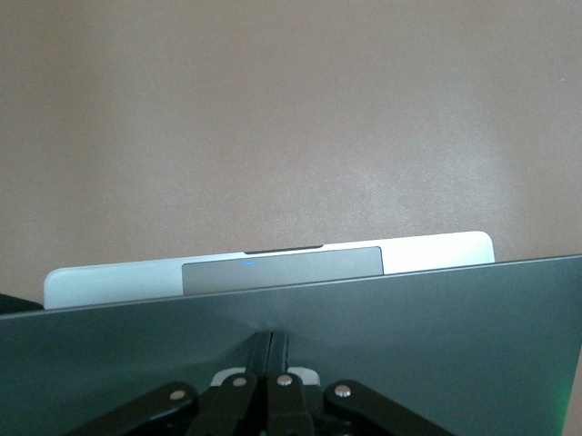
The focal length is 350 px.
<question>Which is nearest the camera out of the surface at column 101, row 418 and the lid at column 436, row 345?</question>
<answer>the surface at column 101, row 418</answer>
